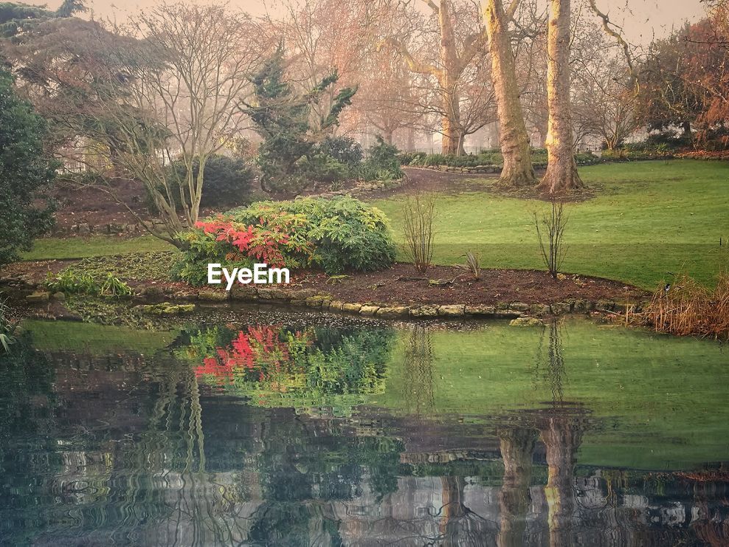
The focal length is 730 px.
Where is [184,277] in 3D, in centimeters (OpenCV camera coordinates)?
(-193, 5, 776)

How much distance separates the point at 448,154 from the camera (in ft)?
46.5

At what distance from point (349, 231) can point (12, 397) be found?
4.38 metres

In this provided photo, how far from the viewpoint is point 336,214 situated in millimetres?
7932

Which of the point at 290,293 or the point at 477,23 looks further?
the point at 477,23

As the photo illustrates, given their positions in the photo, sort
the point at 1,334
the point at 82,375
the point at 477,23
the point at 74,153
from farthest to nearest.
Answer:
the point at 477,23 > the point at 74,153 > the point at 1,334 > the point at 82,375

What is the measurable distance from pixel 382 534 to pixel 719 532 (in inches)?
38.7

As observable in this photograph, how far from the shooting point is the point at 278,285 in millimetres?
7501

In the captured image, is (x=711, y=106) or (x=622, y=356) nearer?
(x=622, y=356)

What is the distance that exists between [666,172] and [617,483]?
31.7 ft

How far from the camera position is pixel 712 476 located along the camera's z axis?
2.60 metres

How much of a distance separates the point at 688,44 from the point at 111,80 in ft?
27.9

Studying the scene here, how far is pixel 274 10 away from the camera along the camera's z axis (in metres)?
12.6

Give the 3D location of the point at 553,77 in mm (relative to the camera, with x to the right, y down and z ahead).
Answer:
(2698, -2817, 10610)

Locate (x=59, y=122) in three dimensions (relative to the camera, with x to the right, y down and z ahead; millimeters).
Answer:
(-4220, -2093, 9903)

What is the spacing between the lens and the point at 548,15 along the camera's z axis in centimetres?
1176

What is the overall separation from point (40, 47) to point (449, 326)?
801 cm

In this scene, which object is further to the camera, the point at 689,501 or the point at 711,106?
the point at 711,106

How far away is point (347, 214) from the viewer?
26.0ft

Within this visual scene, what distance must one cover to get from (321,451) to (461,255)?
5.56m

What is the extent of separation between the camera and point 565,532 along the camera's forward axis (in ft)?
7.25

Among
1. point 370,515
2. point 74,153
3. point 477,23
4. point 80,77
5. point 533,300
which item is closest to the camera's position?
point 370,515

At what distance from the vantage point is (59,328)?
5902 mm
